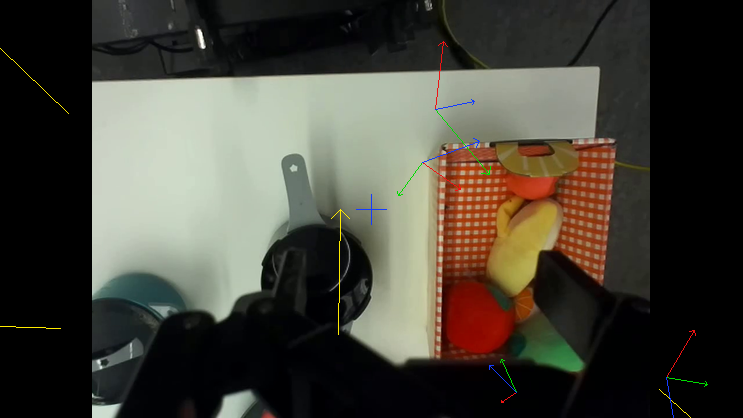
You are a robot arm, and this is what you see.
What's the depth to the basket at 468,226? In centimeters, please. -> About 54.0 centimetres
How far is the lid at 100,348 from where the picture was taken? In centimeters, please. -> About 39.6 centimetres
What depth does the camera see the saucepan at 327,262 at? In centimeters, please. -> About 42.0 centimetres
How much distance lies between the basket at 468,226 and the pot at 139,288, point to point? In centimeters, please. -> About 38.7 centimetres
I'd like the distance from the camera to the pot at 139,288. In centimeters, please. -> About 43.6 centimetres
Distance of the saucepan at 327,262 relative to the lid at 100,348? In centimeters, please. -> About 23.7 centimetres
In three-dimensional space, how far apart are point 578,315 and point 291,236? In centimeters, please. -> About 31.8 centimetres
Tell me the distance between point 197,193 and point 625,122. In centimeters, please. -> About 143.4 centimetres
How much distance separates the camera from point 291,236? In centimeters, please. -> About 42.1 centimetres
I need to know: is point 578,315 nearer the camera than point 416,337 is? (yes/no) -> Yes
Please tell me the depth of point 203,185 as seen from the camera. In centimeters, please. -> About 47.2 centimetres
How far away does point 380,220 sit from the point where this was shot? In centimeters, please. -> About 52.4 centimetres
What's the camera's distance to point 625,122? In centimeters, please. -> About 145.1 centimetres
